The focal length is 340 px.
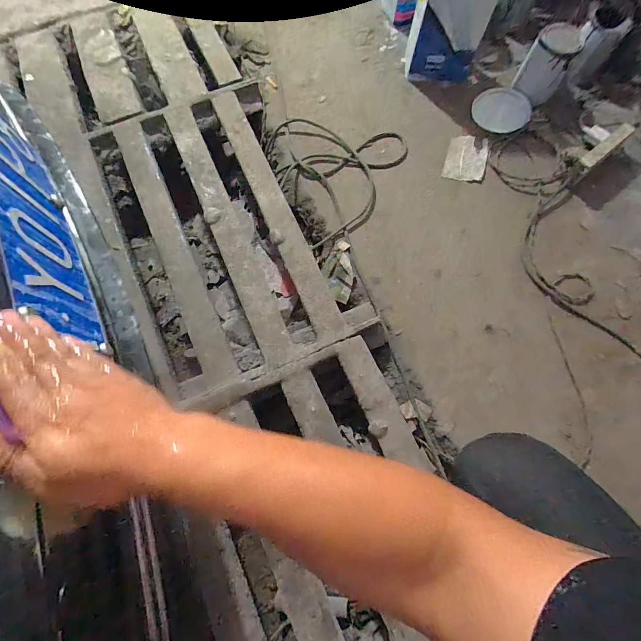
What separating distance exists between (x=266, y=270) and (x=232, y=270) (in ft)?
0.553

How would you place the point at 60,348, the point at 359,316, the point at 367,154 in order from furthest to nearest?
1. the point at 367,154
2. the point at 359,316
3. the point at 60,348

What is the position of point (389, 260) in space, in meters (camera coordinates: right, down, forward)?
(0.161, -0.140, 0.789)

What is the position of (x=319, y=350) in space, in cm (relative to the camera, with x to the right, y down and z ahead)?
(-0.1, 6.1, 68.7)

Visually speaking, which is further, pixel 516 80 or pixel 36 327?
pixel 516 80

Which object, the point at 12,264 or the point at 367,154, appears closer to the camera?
the point at 12,264

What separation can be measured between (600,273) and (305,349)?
724mm

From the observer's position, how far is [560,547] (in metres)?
0.196

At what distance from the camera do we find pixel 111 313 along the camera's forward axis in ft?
1.631

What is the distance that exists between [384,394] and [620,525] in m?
0.382

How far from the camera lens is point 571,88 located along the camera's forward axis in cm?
91.9

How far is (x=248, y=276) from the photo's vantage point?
747 millimetres

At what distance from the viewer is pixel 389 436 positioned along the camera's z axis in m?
0.634

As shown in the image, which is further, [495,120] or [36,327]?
[495,120]

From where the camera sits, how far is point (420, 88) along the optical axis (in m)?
0.960

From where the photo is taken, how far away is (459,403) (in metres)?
0.683

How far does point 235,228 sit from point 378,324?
0.404m

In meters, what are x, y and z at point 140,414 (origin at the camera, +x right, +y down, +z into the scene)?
(-0.127, 0.067, 0.238)

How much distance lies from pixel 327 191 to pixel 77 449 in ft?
2.540

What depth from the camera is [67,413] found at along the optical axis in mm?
217

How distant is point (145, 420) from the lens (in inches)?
9.29

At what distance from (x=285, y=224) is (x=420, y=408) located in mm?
500

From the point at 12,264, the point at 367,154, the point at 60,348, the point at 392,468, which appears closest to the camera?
the point at 392,468
